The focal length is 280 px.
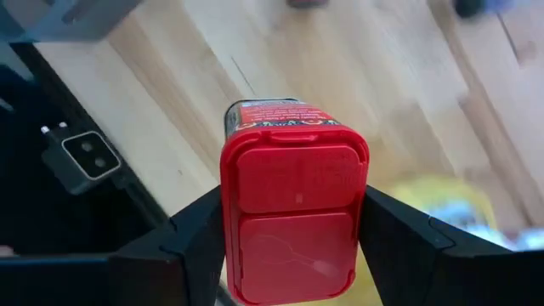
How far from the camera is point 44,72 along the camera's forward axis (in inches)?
10.65

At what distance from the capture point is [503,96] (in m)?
0.25

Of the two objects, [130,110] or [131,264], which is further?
[130,110]

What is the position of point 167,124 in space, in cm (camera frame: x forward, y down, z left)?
(27.6, -2.6, 10.2)

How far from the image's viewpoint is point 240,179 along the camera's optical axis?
0.08 meters

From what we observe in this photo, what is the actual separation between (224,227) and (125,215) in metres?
0.27

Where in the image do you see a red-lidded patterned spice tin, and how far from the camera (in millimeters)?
[293, 222], 87 millimeters

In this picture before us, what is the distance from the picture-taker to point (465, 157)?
0.26 meters

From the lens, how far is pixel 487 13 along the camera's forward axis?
23.1 centimetres

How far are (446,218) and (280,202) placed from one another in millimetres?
170

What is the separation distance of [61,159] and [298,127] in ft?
0.79

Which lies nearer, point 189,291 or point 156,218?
point 189,291

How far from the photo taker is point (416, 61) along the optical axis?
0.24 m

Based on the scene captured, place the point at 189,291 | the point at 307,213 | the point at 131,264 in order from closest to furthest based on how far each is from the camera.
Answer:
the point at 131,264
the point at 189,291
the point at 307,213

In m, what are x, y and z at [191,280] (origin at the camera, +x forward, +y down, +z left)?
(0.063, 0.030, 0.018)

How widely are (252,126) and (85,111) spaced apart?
262mm

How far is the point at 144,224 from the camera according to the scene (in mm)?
306

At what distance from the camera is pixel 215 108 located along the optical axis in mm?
269
